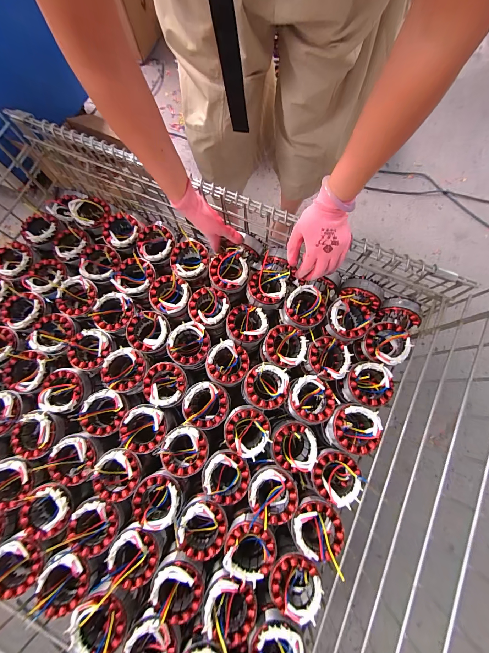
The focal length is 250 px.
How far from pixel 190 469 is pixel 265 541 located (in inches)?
6.87

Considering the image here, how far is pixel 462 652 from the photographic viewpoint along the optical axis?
0.718 feet

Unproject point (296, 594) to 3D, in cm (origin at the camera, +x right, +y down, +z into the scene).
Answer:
(9.0, 46.5, 44.2)

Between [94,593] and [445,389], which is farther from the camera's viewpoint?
[94,593]

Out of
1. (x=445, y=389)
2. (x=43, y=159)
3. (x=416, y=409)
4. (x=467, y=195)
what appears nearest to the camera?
(x=445, y=389)

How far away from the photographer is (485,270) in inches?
36.34

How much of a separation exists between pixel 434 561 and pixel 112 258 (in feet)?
2.334

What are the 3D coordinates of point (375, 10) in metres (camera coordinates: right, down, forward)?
(0.191, -0.458, 0.369)

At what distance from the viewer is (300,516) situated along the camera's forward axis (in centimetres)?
43.4

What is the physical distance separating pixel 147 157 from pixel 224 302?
0.894ft

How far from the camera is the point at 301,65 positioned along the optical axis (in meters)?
0.445

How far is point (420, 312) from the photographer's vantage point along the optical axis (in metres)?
0.511

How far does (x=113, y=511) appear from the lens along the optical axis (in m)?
0.457

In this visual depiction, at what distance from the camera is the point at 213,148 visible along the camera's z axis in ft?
1.928

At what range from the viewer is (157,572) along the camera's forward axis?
16.95 inches

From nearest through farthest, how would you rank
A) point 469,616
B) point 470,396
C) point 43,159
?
1. point 469,616
2. point 470,396
3. point 43,159

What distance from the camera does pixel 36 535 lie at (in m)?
0.443

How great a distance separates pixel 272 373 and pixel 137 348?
0.926 ft

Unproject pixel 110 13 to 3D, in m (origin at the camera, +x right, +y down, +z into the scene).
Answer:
(-0.131, -0.306, 0.248)

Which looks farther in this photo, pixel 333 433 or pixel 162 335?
pixel 162 335

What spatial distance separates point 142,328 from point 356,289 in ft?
1.520

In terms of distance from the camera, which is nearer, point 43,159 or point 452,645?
point 452,645

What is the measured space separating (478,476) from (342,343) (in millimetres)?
283
